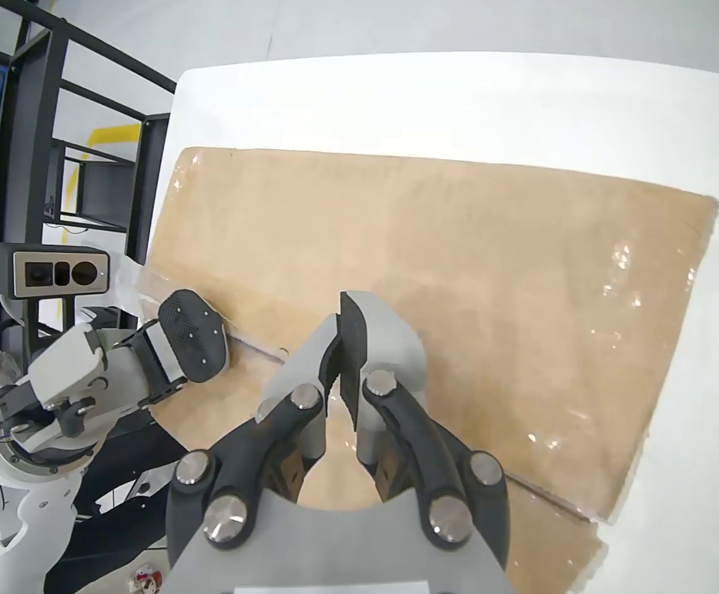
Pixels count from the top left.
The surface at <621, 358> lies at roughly 10.9 centimetres from the camera.
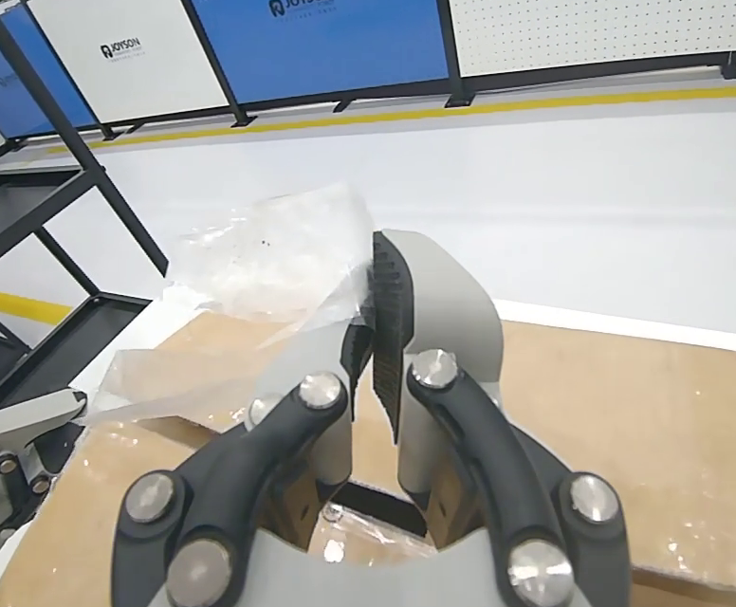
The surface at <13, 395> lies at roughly 94.1 centimetres from the camera.
